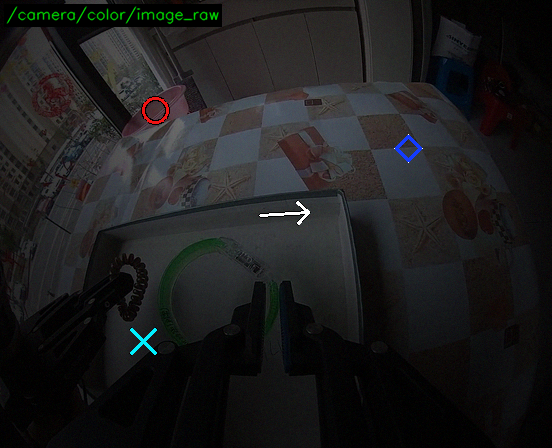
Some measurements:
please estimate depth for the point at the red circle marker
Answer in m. 0.889 metres
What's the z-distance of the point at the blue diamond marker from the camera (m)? 0.184 metres
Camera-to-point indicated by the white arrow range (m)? 0.169 metres
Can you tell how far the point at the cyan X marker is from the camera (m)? 0.165 metres
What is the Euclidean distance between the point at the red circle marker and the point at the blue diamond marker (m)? 1.209 metres
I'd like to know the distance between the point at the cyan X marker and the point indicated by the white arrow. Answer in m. 0.201 metres
